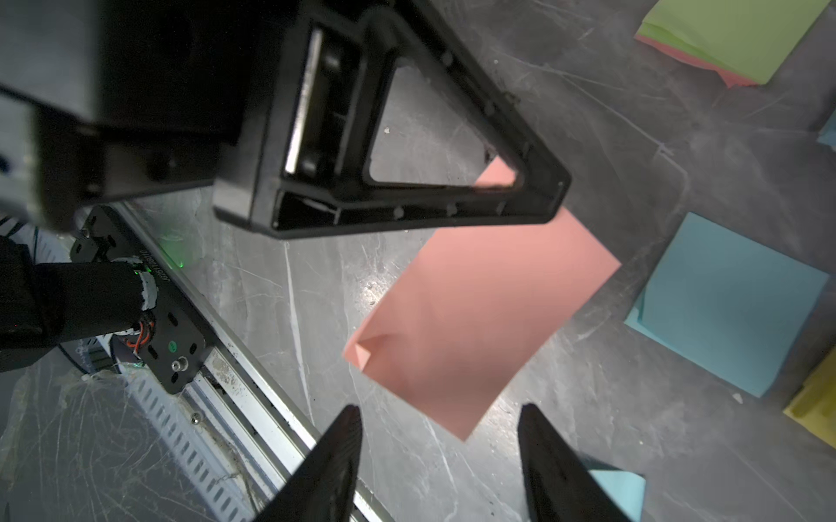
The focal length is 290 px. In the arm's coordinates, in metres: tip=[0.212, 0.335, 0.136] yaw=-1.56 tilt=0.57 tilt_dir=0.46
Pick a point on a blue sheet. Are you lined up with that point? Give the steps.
Blue sheet: at (727, 299)
Spot straight below the gripper: (441, 404)
Gap right in the picture ≈ 0.149 m
Gap up in the picture ≈ 0.030 m
Picture right, in the arm's axes = (cos(yaw), sin(yaw)) = (cos(-1.56), sin(-1.56)) = (0.011, -1.000)
Picture up, in the arm's axes = (-sin(yaw), cos(yaw)) = (1.000, 0.011)
Move = gap right × picture right + gap up × picture up = 0.149 × (0.011, -1.000) + 0.030 × (1.000, 0.011) = (0.032, -0.149) m
Target = tip + move = (0.212, 0.335) + (0.032, -0.149) = (0.244, 0.186) m
Distance to move = √(0.032² + (-0.149)²) = 0.152 m
Lined up (within 0.02 m)? 0.152 ≥ 0.02, so no
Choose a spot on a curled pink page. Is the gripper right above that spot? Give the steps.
Curled pink page: at (492, 285)
Spot straight below the gripper: (441, 404)
Gap right in the picture ≈ 0.018 m
Gap up in the picture ≈ 0.042 m
Picture right, in the arm's axes = (cos(yaw), sin(yaw)) = (cos(-1.56), sin(-1.56)) = (0.011, -1.000)
Picture up, in the arm's axes = (-sin(yaw), cos(yaw)) = (1.000, 0.011)
Move = gap right × picture right + gap up × picture up = 0.018 × (0.011, -1.000) + 0.042 × (1.000, 0.011) = (0.042, -0.018) m
Target = tip + move = (0.212, 0.335) + (0.042, -0.018) = (0.254, 0.317) m
Distance to move = √(0.042² + (-0.018)²) = 0.046 m
Lined up (within 0.02 m)? 0.046 ≥ 0.02, so no
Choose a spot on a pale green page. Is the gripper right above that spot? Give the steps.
Pale green page: at (747, 33)
Spot straight below the gripper: (441, 404)
Gap right in the picture ≈ 0.156 m
Gap up in the picture ≈ 0.176 m
Picture right, in the arm's axes = (cos(yaw), sin(yaw)) = (cos(-1.56), sin(-1.56)) = (0.011, -1.000)
Picture up, in the arm's axes = (-sin(yaw), cos(yaw)) = (1.000, 0.011)
Move = gap right × picture right + gap up × picture up = 0.156 × (0.011, -1.000) + 0.176 × (1.000, 0.011) = (0.178, -0.154) m
Target = tip + move = (0.212, 0.335) + (0.178, -0.154) = (0.390, 0.181) m
Distance to move = √(0.178² + (-0.154)²) = 0.235 m
Lined up (within 0.02 m)? 0.235 ≥ 0.02, so no
